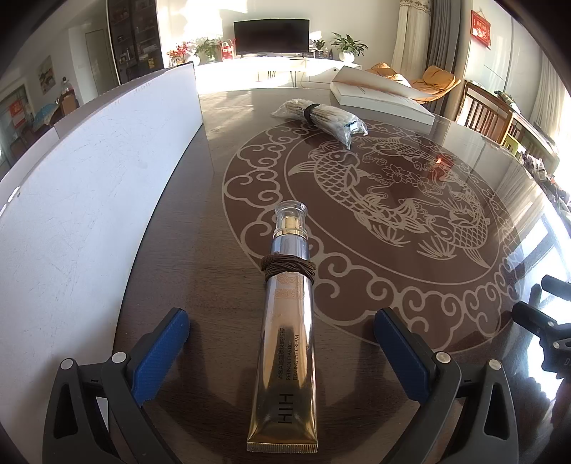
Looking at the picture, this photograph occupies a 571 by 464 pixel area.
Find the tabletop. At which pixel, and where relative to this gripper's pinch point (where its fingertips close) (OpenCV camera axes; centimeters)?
(410, 286), offset (9.2, -0.7, 0.3)

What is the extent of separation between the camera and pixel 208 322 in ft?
0.401

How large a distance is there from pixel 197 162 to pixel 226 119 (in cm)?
13.6

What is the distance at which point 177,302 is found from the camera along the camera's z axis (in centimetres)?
12.9

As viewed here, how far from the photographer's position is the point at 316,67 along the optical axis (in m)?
1.961

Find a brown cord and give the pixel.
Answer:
(288, 267)

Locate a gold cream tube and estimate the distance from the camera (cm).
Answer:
(286, 361), 7.0 cm

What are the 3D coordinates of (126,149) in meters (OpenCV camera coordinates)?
(-0.116, -0.074, 0.124)

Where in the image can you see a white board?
(89, 200)

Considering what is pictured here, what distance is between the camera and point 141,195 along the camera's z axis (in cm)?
15.5

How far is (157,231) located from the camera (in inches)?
6.50

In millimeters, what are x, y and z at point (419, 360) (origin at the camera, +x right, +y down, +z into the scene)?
(53, 43, 64)

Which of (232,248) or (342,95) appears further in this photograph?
(342,95)

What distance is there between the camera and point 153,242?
0.158m

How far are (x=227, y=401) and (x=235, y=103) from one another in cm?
46.1

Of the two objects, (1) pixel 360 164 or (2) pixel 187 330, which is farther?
(1) pixel 360 164

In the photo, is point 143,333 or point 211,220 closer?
point 143,333

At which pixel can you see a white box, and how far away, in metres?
(378, 96), 0.345 metres

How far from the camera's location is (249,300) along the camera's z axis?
131 mm

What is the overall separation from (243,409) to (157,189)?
195 millimetres

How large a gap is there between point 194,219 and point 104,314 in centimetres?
10.4

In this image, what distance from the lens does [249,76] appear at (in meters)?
2.059
